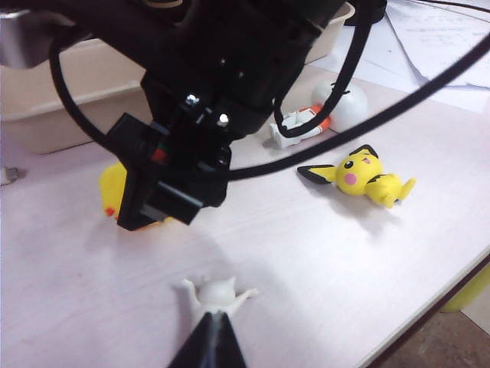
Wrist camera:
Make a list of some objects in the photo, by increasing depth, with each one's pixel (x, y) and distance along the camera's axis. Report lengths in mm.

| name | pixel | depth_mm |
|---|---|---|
| small white figurine | [213, 297] | 180 |
| beige plastic bin | [104, 83] | 346 |
| white paper sheet | [383, 61] | 399 |
| white paper sheet | [432, 38] | 443 |

